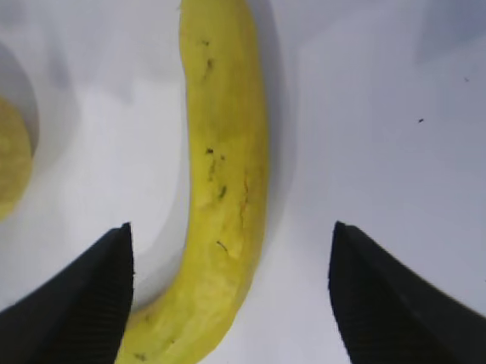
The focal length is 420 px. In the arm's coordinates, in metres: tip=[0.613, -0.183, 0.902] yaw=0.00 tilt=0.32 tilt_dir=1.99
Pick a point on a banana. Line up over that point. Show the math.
Banana: pixel (225, 150)
Spot straight below the gripper: (244, 213)
Offset right in the image ≈ -0.008 m
Offset up in the image ≈ 0.026 m
Image right, in the arm's axes = (cos(yaw), sin(yaw)) = (cos(0.00), sin(0.00)) = (1.000, 0.000)
Image up, in the arm's axes = (-sin(yaw), cos(yaw)) = (0.000, 1.000)
Move = offset right * image right + offset up * image up = -0.008 * (1.000, 0.000) + 0.026 * (0.000, 1.000) = (-0.008, 0.026) m
Target = tip + move = (0.613, -0.183) + (-0.008, 0.026) = (0.605, -0.157) m
Length of the move = sqrt((-0.008)^2 + 0.026^2) = 0.027 m
Lined up already (within 0.02 m)? 0.027 >= 0.02, so no
